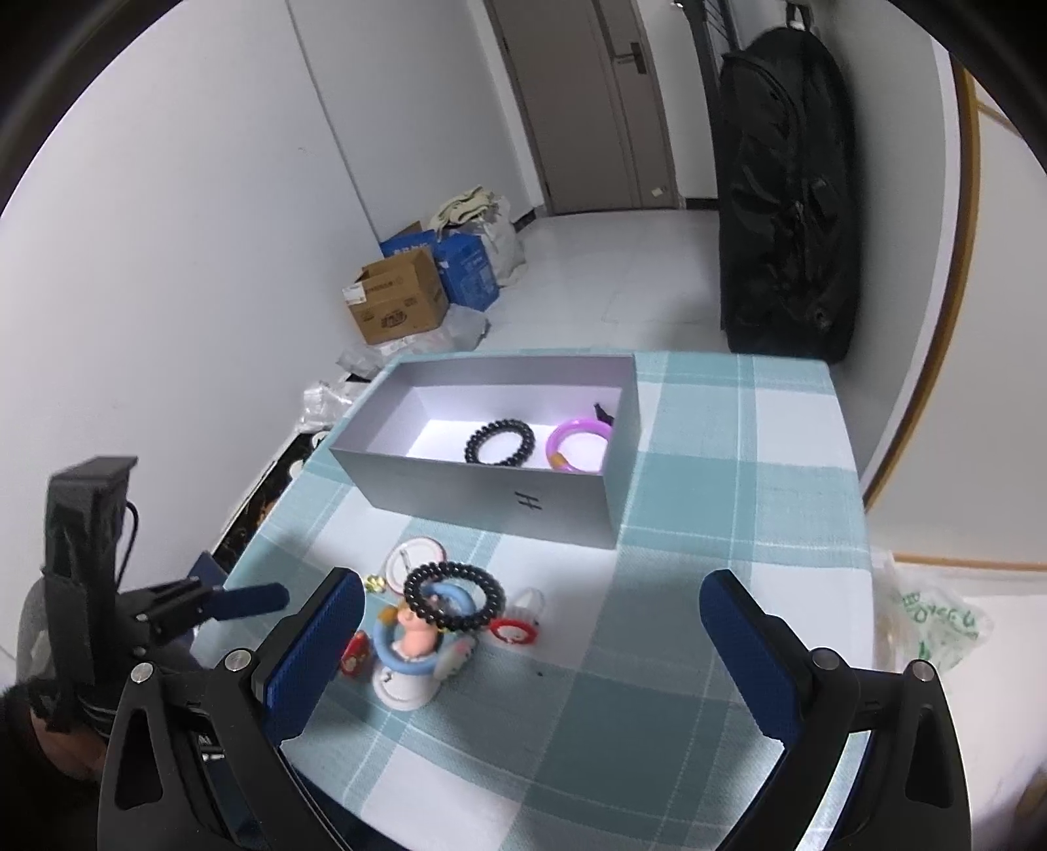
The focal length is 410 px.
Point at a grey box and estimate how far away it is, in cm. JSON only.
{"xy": [401, 441], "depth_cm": 30.9}
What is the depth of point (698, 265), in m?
1.36
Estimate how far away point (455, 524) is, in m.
0.25
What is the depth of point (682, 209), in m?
1.93
